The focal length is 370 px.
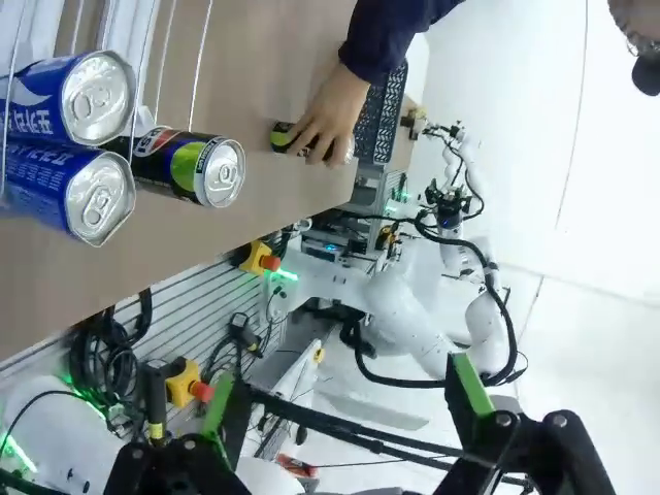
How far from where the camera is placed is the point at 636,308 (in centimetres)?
395.1

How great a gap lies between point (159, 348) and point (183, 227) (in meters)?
0.340

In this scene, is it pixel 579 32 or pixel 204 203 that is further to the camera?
pixel 579 32

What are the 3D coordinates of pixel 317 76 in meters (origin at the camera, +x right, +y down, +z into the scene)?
(-0.043, -0.394, 0.708)

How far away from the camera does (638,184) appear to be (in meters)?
3.661

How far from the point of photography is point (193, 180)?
0.256 m

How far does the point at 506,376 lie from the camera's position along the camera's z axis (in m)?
0.908

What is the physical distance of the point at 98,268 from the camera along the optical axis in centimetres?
33.9

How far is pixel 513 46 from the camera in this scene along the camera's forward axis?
388.0 centimetres

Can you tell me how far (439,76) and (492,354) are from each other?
437.8 cm

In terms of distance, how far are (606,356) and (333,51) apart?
5469 mm

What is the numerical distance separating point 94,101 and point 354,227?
3.117 metres

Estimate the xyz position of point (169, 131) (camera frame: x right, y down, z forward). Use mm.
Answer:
(-139, -111, 274)

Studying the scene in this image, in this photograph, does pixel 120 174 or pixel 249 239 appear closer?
pixel 120 174

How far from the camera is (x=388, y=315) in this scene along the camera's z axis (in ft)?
3.203

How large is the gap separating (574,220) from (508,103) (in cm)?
170.6

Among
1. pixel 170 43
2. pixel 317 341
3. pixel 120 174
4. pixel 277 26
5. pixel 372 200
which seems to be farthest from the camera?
pixel 372 200

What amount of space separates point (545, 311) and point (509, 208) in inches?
57.99

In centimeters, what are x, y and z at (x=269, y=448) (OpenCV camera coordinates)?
(-22.0, 58.9, 109.5)

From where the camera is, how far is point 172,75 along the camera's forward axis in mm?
356

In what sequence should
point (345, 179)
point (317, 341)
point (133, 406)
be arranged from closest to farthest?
point (133, 406) < point (345, 179) < point (317, 341)

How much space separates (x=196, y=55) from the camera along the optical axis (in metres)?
0.378

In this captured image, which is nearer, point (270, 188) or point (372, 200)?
point (270, 188)
